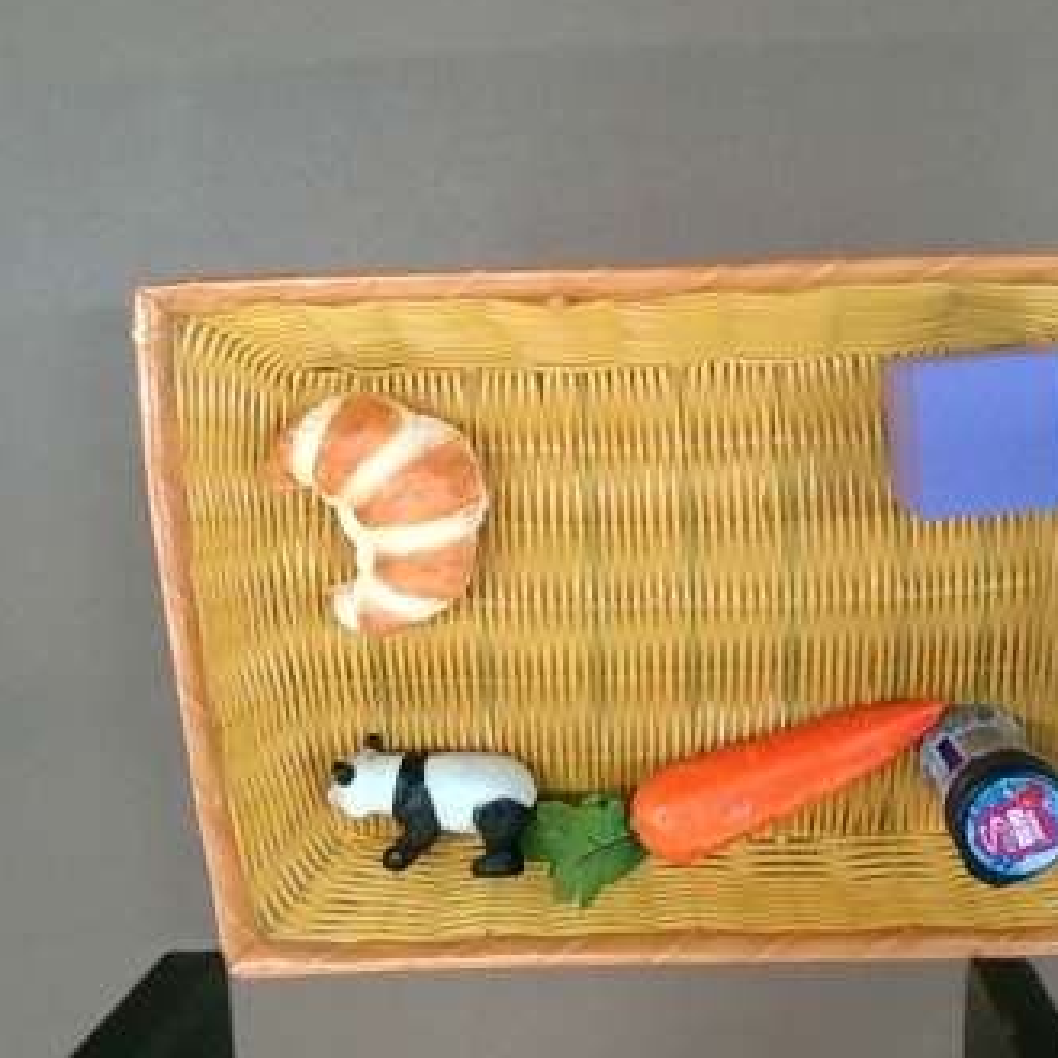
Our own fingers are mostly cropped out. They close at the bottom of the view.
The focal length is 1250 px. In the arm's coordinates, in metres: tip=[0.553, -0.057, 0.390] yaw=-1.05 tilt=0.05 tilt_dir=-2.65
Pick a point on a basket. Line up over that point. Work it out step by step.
Basket: at (705, 577)
Going straight down, the gripper lands at: (654, 583)
Offset right in the picture ≈ 0.023 m
Offset up in the picture ≈ 0.003 m
Picture right, in the arm's axes = (cos(yaw), sin(yaw)) = (cos(-1.05), sin(-1.05)) = (0.498, -0.867)
Picture up, in the arm's axes = (-sin(yaw), cos(yaw)) = (0.867, 0.498)
Move = offset right · picture right + offset up · picture up = 0.023 · (0.498, -0.867) + 0.003 · (0.867, 0.498) = (0.014, -0.018) m
Goal = tip + move = (0.553, -0.057) + (0.014, -0.018) = (0.567, -0.075) m
Distance to move = √(0.014² + (-0.018)²) = 0.023 m
Lined up already (within 0.02 m)? 0.023 ≥ 0.02, so no
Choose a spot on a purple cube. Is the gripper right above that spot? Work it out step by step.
Purple cube: at (975, 419)
Going straight down, the gripper lands at: (654, 583)
Offset right in the picture ≈ 0.126 m
Offset up in the picture ≈ 0.071 m
Picture right, in the arm's axes = (cos(yaw), sin(yaw)) = (cos(-1.05), sin(-1.05)) = (0.498, -0.867)
Picture up, in the arm's axes = (-sin(yaw), cos(yaw)) = (0.867, 0.498)
Move = offset right · picture right + offset up · picture up = 0.126 · (0.498, -0.867) + 0.071 · (0.867, 0.498) = (0.124, -0.074) m
Goal = tip + move = (0.553, -0.057) + (0.124, -0.074) = (0.677, -0.131) m
Distance to move = √(0.124² + (-0.074)²) = 0.144 m
Lined up (within 0.02 m)? 0.144 ≥ 0.02, so no
